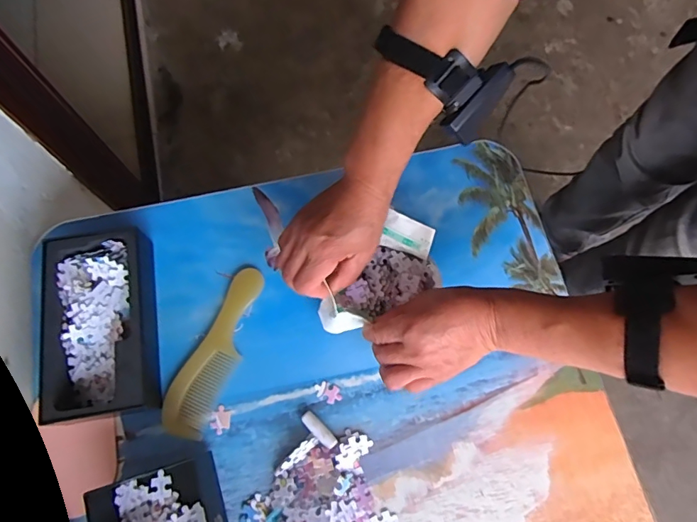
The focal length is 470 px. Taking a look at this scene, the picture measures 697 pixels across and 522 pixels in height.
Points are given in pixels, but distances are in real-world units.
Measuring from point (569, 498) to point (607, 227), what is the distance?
1.729 feet

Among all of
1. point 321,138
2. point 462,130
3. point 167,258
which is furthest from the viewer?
point 321,138

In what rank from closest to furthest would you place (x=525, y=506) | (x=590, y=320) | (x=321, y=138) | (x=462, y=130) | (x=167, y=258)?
(x=590, y=320)
(x=462, y=130)
(x=525, y=506)
(x=167, y=258)
(x=321, y=138)

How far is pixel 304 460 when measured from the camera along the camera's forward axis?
1.485 ft

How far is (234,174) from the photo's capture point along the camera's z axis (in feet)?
3.58

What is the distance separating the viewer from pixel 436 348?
0.40m

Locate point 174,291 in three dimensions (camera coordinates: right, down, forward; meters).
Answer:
(-0.190, 0.034, 0.511)

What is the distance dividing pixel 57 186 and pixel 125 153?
0.52 metres

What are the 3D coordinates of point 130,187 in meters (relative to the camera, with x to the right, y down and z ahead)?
(-0.471, -0.159, 1.013)

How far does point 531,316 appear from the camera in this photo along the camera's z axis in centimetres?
37.3

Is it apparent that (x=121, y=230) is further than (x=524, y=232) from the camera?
No

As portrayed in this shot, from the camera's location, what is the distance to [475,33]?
349 millimetres

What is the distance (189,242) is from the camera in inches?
20.92

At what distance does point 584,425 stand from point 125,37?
4.360 feet

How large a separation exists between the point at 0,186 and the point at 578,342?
58.6 centimetres

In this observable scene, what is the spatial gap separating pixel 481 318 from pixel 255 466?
0.863 ft

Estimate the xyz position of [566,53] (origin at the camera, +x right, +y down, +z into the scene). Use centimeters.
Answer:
(57.1, -54.4, 122.4)

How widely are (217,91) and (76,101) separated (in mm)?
322

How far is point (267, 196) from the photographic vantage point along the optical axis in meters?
0.56

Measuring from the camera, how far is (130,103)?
1146mm

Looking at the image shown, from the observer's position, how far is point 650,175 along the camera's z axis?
0.65 metres

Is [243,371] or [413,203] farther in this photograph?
[413,203]

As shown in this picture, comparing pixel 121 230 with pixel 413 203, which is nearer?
pixel 121 230
